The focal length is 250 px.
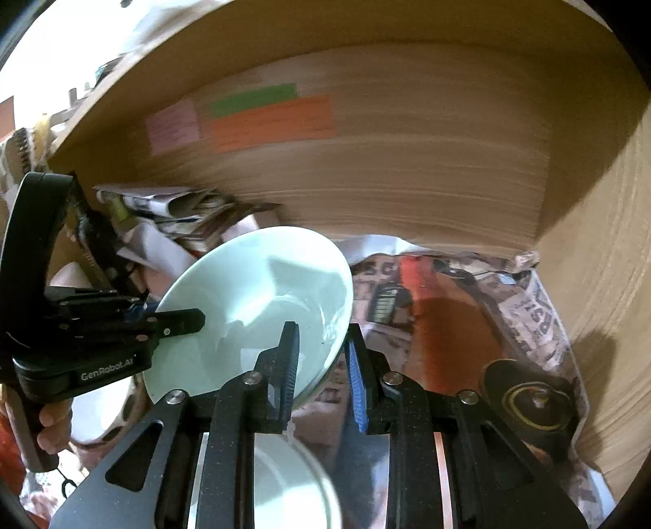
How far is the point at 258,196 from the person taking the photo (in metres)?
0.416

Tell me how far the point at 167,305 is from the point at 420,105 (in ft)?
1.194

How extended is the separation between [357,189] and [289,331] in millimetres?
308

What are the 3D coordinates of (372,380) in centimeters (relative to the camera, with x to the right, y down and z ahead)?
(1.8, 3.6, 7.8)

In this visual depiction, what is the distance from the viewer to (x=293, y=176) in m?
0.380

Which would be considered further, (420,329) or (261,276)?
(420,329)

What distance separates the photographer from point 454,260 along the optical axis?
0.383 meters

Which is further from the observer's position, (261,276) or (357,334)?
(261,276)

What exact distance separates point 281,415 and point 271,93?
387 millimetres

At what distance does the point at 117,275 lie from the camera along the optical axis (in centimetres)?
30.9

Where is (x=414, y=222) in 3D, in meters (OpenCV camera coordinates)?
(0.153, -0.076, 0.373)

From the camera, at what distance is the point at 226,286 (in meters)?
0.193

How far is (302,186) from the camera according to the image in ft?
1.273

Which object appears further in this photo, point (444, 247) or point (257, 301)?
point (444, 247)

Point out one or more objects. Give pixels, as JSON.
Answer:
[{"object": "dark round lid", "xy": [529, 398]}]

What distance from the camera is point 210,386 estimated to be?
0.487ft

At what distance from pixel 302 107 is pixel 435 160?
20.2 centimetres

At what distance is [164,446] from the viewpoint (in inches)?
1.79
